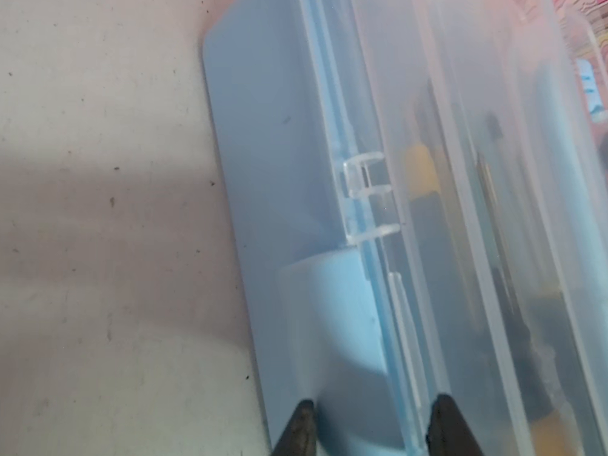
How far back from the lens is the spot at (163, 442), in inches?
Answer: 5.6 in
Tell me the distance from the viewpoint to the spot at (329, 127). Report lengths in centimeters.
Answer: 10.8 cm
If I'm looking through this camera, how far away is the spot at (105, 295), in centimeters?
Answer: 13.8 cm
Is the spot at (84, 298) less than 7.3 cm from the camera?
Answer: No
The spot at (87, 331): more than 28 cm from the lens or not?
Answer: No
